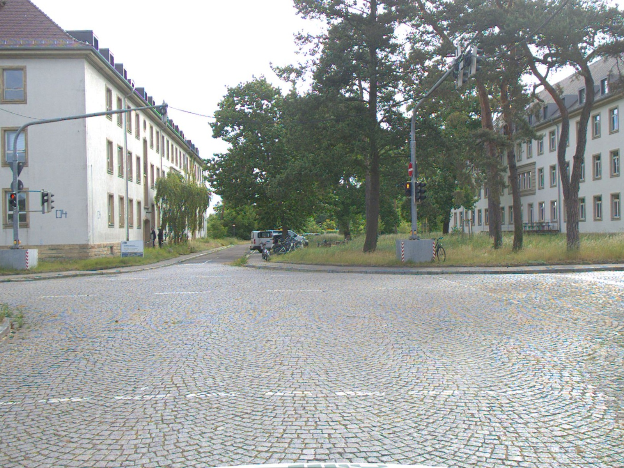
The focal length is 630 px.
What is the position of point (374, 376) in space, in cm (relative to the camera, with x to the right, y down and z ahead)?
(67, 146, 679)

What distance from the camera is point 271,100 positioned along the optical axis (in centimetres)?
4938

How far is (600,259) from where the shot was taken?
25.7m

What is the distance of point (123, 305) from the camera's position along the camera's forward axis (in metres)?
14.2

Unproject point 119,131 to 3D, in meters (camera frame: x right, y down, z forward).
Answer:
(-13.88, -7.08, 45.27)

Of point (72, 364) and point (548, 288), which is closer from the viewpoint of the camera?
point (72, 364)

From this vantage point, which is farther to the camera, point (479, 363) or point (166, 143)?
point (166, 143)

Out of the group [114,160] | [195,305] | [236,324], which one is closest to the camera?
[236,324]

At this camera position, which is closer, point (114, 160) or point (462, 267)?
point (462, 267)

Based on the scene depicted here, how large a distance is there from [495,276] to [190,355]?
14.4m

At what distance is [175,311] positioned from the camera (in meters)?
12.8

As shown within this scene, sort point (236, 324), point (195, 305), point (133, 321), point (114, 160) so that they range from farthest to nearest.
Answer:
point (114, 160), point (195, 305), point (133, 321), point (236, 324)

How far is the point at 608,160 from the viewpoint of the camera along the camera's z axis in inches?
2151

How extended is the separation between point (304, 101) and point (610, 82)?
44.2ft

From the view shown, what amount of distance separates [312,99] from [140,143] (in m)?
26.0

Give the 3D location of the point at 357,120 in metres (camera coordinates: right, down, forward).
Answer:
(2.27, -5.45, 31.76)

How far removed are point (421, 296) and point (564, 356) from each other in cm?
714

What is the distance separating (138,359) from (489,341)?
476 cm

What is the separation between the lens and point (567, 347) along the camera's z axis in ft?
27.7

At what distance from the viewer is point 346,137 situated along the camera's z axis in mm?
33947

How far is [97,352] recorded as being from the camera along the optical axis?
27.5ft

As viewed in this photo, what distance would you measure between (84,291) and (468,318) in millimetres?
11417

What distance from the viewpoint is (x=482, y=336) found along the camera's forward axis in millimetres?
9239
